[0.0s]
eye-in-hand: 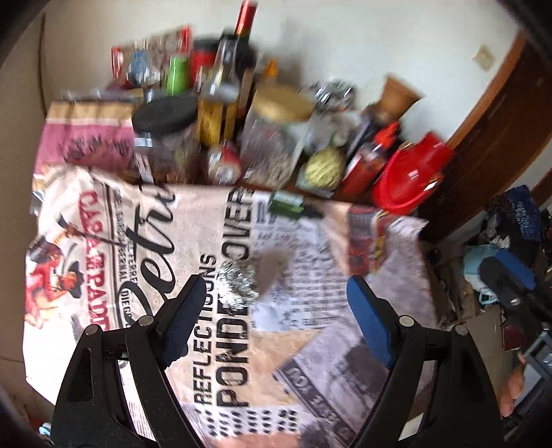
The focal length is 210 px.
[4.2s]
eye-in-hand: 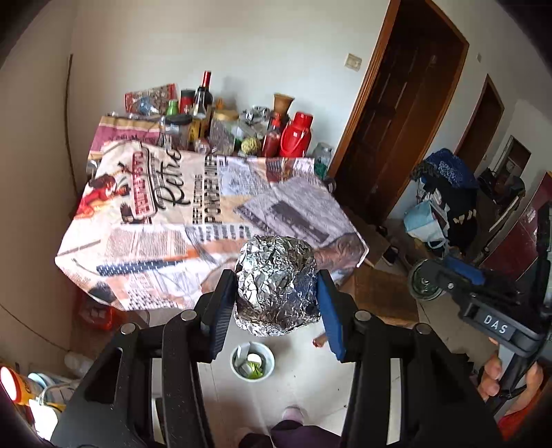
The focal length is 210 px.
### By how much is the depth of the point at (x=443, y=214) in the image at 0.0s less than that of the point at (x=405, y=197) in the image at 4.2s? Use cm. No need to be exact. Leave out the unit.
34

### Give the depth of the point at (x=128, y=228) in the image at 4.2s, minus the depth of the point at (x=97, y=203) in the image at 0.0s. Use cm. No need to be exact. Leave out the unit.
16

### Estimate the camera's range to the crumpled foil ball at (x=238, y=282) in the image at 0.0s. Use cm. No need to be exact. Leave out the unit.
23

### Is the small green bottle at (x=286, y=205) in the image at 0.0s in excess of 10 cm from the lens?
yes

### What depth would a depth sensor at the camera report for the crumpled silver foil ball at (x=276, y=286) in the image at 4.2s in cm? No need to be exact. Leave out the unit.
10

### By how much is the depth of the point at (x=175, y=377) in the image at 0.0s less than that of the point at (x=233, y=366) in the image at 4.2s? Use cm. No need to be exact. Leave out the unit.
51

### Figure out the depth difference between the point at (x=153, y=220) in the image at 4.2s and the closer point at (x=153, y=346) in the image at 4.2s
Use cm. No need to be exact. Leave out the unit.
37

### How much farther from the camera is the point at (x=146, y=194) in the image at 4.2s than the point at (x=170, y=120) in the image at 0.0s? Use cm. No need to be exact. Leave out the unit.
28

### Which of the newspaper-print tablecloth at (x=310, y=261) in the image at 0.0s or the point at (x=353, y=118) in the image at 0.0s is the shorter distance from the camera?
newspaper-print tablecloth at (x=310, y=261) in the image at 0.0s

